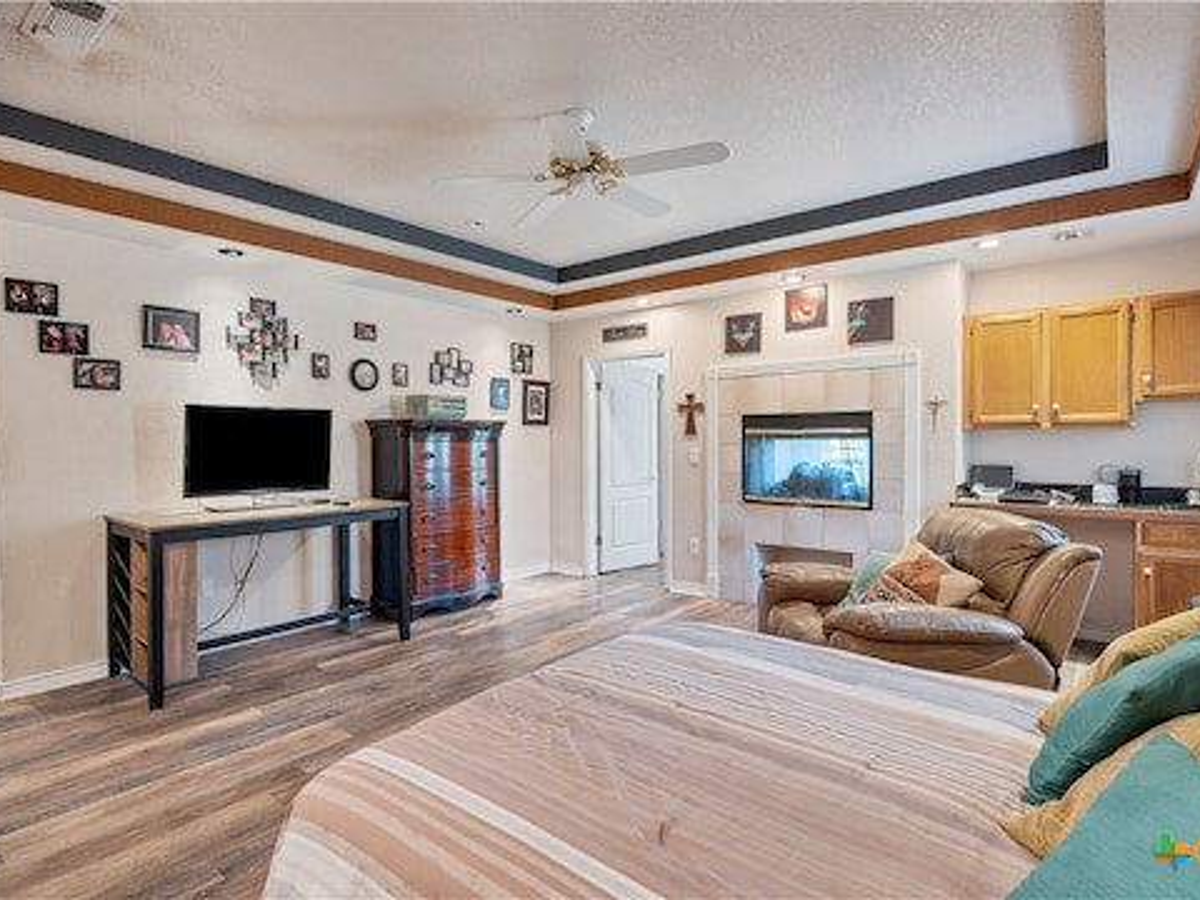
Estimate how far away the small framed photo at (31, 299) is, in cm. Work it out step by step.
Opposite edges: (3, 294), (59, 300)
True size ≈ 28.5 cm
Size in pixels = √((59 - 3)² + (300 - 294)²) = 56 px
Focal length ≈ 690 px
Depth = focal length × true size / size in pixels = 690 × 28.5 / 56 = 351.2 cm
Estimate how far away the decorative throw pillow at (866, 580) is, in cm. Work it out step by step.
Opposite edges: (884, 551), (843, 604)
True size ≈ 31.3 cm
Size in pixels = √((884 - 843)² + (604 - 551)²) = 67 px
Depth = focal length × true size / size in pixels = 690 × 31.3 / 67 = 322.3 cm
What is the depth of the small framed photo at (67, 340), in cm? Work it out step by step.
Opposite edges: (37, 336), (89, 340)
True size ≈ 27.5 cm
Size in pixels = √((89 - 37)² + (340 - 336)²) = 52 px
Depth = focal length × true size / size in pixels = 690 × 27.5 / 52 = 364.9 cm
